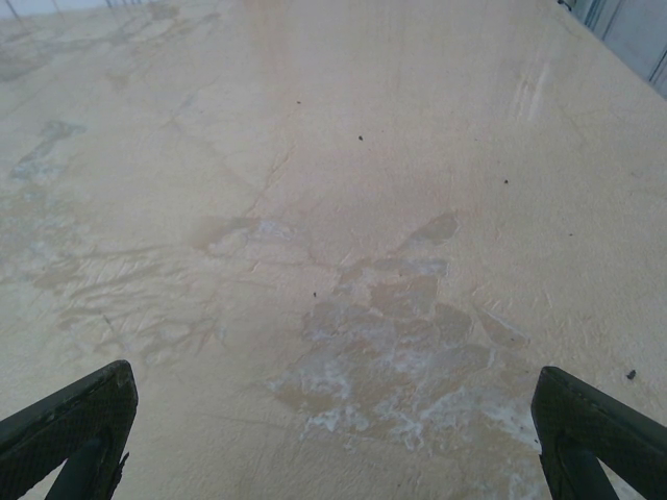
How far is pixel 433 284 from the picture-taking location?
0.578ft

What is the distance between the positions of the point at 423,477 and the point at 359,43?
0.291 metres

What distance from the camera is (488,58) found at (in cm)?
28.6

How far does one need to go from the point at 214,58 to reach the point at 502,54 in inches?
8.32

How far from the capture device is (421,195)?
20.9 cm

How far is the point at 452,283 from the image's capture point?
0.175 m

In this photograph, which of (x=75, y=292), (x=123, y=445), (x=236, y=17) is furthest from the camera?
(x=236, y=17)

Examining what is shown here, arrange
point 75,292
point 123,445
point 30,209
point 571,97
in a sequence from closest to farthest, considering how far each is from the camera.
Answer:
point 123,445 < point 75,292 < point 30,209 < point 571,97

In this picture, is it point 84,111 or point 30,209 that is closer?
point 30,209

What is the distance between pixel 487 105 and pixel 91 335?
0.809 ft

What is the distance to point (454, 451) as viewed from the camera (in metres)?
0.136

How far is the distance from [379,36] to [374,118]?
0.105 meters

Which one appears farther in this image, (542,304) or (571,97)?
(571,97)

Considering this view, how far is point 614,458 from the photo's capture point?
2.65 inches

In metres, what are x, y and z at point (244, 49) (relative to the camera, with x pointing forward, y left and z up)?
(0.315, 0.067, 0.153)

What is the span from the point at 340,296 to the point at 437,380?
0.168 ft

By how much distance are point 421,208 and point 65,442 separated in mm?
169

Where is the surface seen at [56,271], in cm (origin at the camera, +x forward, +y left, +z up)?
(19.3, 13.0, -1.1)

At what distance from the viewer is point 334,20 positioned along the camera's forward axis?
1.105ft

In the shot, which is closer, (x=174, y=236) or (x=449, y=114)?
(x=174, y=236)

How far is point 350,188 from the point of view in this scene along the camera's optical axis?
21.5 centimetres

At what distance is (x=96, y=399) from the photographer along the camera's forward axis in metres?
0.079

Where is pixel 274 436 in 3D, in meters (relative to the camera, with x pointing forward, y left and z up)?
(0.142, 0.020, -0.066)
